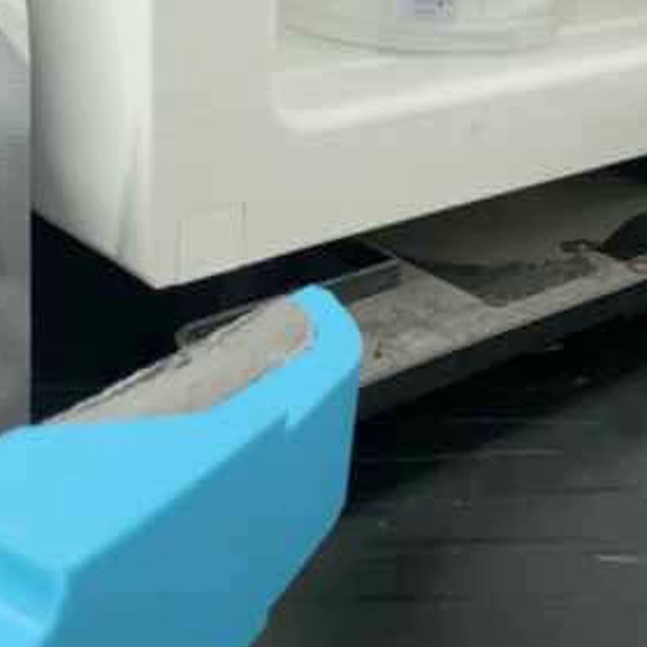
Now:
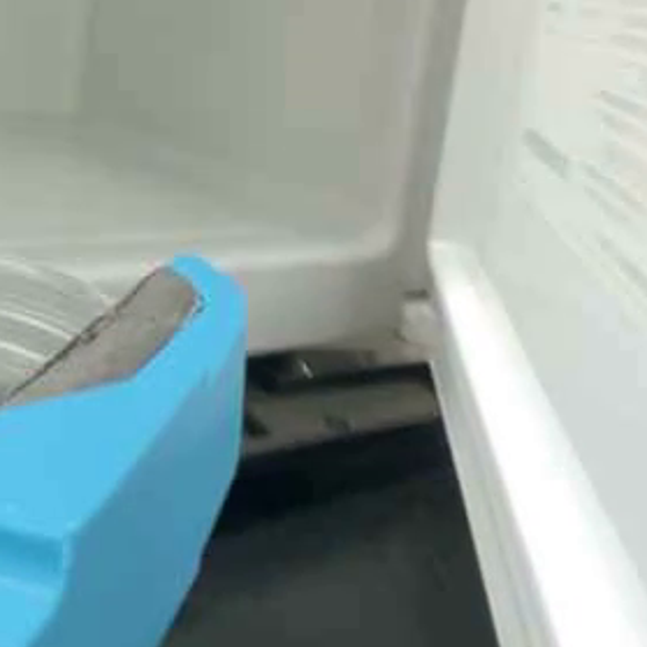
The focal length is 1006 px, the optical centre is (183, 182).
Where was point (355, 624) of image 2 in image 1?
out of view
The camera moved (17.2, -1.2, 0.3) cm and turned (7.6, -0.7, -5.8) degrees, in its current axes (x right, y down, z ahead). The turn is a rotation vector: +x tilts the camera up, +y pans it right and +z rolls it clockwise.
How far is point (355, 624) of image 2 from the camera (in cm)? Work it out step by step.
In image 1: out of view, so can't triangulate
Estimated depth: about 27.3 cm
